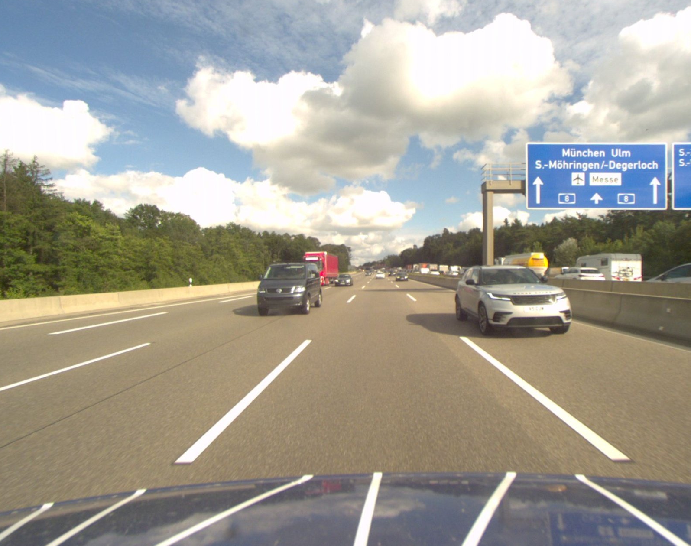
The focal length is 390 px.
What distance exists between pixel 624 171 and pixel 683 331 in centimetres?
2099

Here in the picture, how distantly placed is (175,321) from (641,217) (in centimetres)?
8950

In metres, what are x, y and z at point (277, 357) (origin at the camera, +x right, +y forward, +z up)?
(-1.30, 8.07, -1.70)

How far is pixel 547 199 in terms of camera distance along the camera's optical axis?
24.1 metres

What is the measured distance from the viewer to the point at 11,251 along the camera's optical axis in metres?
45.9

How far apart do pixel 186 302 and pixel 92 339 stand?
46.9 ft

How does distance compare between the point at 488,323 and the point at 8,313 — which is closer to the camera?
the point at 488,323

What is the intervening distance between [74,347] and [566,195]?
25808 mm

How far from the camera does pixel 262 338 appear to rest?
10509mm

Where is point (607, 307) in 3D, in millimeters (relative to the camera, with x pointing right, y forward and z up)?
(7301, 10283, -960)

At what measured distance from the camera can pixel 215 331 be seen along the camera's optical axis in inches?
476

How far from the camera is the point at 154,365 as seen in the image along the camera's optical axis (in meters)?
7.86

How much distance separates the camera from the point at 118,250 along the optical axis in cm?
5576

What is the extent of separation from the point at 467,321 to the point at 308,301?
6.23 meters

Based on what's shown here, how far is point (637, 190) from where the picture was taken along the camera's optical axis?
23.6 metres

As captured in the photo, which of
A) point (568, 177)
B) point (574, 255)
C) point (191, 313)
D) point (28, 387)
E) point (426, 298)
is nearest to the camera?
point (28, 387)

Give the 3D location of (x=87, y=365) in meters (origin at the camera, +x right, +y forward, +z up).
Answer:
(-4.95, 8.17, -1.81)

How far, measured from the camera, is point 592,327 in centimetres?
1010

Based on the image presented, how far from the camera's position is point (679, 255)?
47.0 meters

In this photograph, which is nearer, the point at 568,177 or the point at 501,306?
the point at 501,306

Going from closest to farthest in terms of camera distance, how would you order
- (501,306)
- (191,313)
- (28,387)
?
(28,387)
(501,306)
(191,313)

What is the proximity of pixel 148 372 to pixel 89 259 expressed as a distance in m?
57.4

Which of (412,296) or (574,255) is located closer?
(412,296)
